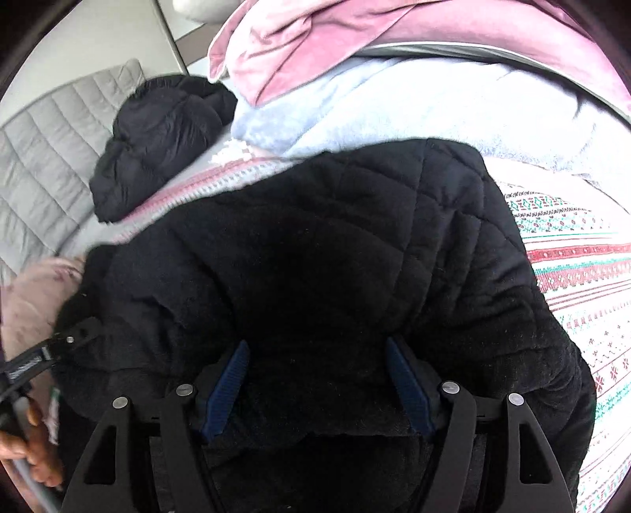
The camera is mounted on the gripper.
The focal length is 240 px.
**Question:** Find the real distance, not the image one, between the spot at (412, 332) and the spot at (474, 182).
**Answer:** About 129 millimetres

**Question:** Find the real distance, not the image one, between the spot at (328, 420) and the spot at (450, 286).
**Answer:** About 93 millimetres

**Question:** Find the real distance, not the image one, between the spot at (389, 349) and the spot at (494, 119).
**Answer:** About 225 millimetres

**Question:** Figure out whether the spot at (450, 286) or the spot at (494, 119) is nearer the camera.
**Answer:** The spot at (450, 286)

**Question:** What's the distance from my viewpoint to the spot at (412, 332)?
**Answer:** About 116 millimetres

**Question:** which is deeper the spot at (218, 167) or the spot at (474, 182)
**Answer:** The spot at (218, 167)

